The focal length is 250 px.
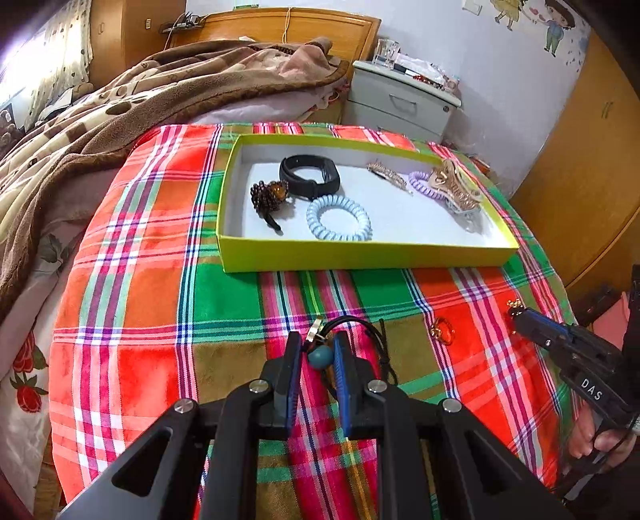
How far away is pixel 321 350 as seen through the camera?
0.408 feet

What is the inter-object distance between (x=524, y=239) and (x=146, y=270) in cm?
44.6

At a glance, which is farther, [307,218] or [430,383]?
[307,218]

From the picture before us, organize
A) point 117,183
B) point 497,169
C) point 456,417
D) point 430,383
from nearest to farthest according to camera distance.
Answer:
1. point 456,417
2. point 430,383
3. point 117,183
4. point 497,169

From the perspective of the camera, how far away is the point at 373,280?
176 mm

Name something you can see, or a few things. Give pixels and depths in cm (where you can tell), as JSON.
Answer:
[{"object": "black cord", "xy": [352, 326]}, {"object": "yellow tray", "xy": [360, 256], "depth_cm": 16.3}, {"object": "plaid cloth", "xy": [140, 320], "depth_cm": 12.4}]

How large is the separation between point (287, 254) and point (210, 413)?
10.3 cm

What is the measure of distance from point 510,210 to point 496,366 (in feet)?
0.94

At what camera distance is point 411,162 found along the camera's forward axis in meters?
0.26

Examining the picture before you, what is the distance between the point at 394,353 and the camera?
0.14 m

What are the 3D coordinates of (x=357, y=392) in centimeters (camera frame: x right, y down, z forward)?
(1.4, 4.0, 7.7)

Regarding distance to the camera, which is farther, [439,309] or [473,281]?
[473,281]

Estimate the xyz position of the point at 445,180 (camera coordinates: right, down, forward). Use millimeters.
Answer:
(145, -107, 234)

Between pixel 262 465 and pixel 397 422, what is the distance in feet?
0.27

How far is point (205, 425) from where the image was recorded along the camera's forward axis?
0.06 metres

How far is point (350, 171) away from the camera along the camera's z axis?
25.1cm

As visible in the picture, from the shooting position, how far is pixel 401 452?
1.96 inches

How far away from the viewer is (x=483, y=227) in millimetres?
240
